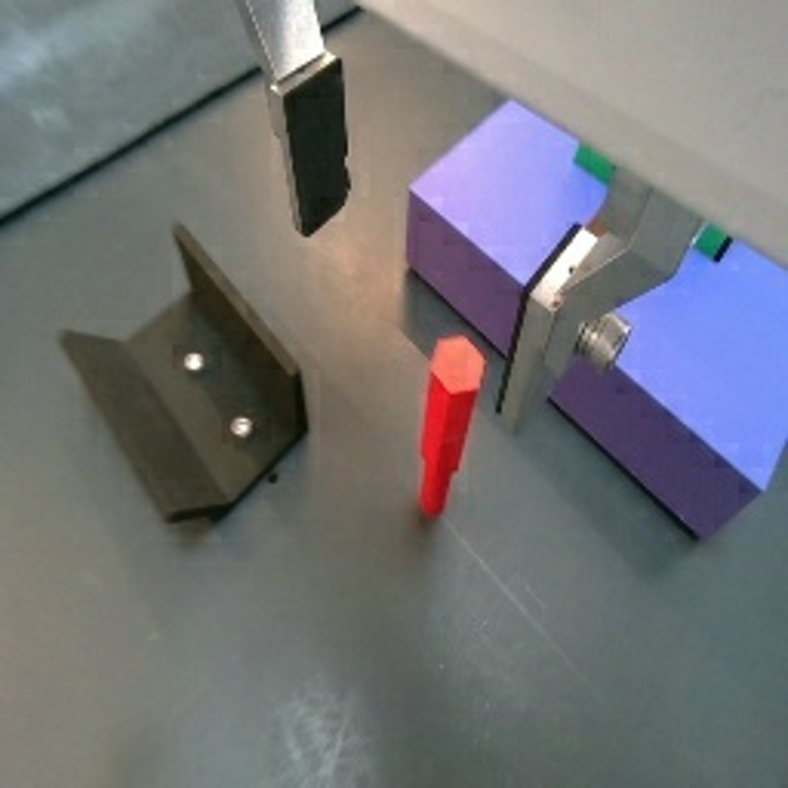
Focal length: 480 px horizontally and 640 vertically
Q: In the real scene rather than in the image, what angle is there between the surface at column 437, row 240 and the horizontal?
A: 90 degrees.
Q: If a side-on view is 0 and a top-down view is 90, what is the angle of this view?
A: 56 degrees.
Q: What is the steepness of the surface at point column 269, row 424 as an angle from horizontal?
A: 3 degrees.
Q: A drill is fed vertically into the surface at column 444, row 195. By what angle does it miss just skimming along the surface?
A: 90 degrees.
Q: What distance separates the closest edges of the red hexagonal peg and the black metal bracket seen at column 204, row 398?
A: 2.8 inches.
